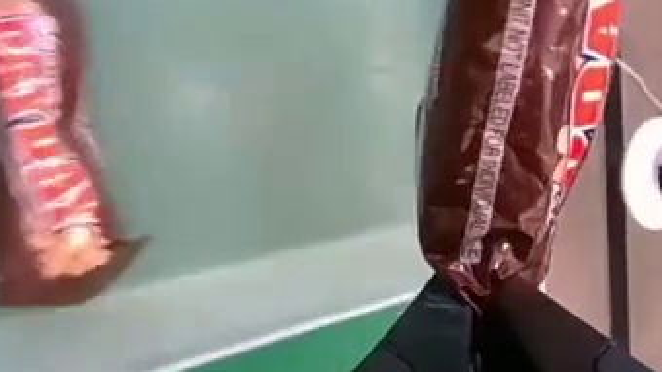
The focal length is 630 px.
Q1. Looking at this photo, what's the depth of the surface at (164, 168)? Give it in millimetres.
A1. It's about 207 mm away.

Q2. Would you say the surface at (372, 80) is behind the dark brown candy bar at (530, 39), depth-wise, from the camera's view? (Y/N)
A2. Y

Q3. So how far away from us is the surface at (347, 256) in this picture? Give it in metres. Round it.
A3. 0.24 m.

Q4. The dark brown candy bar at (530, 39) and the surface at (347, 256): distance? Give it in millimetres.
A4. Close to 165 mm.

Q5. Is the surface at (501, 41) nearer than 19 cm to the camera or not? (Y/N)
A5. Y

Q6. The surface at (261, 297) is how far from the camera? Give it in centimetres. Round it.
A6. I'd estimate 22 cm.

